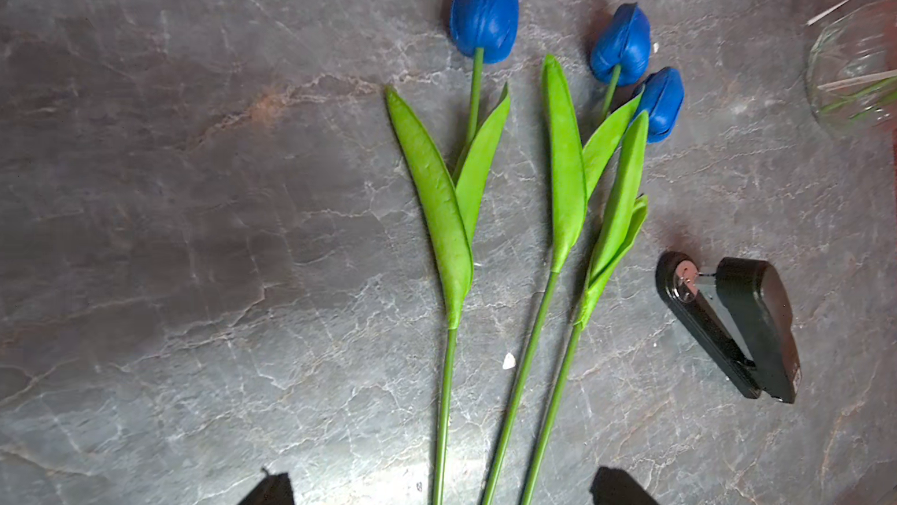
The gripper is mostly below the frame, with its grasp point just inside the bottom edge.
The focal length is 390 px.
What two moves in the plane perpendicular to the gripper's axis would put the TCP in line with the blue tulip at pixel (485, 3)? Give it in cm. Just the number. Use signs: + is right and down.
[+1.9, -11.0]

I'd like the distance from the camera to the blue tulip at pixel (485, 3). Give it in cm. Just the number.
18.3

